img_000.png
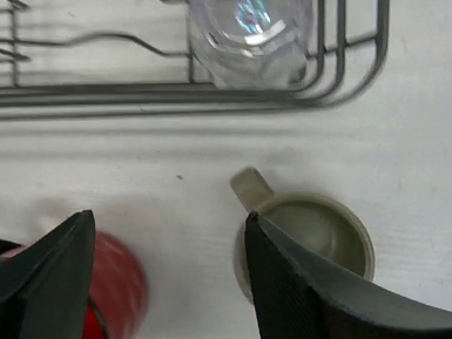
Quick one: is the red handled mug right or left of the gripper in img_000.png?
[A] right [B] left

[B] left

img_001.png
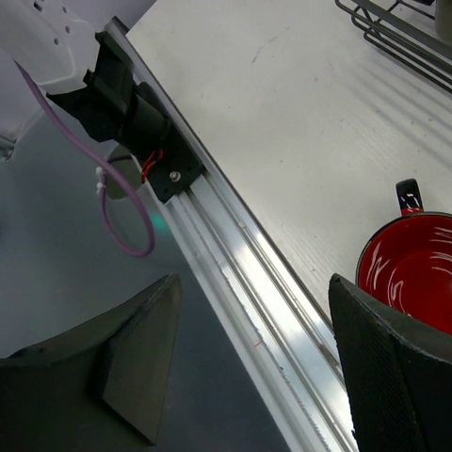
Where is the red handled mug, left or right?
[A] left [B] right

[B] right

